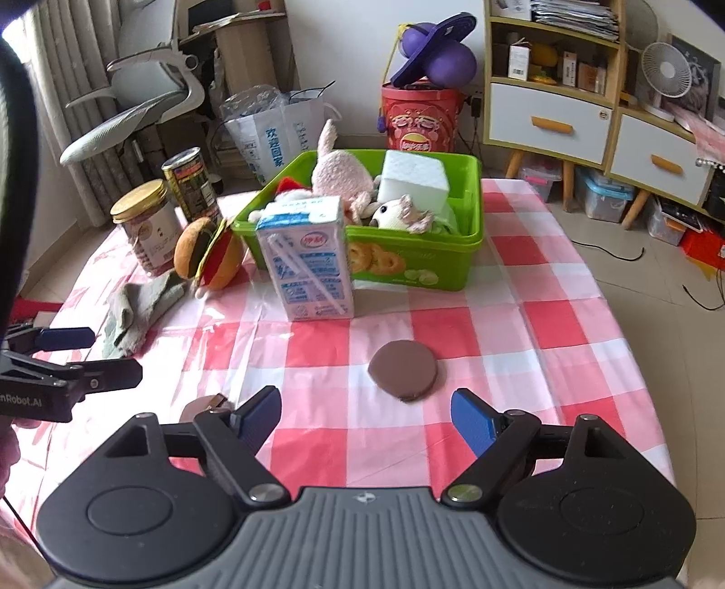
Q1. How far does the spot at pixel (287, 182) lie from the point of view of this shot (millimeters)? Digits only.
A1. 377

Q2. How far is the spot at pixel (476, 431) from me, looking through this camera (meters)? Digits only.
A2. 0.11

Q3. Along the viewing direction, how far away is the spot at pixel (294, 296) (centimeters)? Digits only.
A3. 29

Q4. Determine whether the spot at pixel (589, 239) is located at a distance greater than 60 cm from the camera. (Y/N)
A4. Y

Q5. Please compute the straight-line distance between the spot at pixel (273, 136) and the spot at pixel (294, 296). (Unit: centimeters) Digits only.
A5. 98

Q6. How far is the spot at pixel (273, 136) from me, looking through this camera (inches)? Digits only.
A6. 40

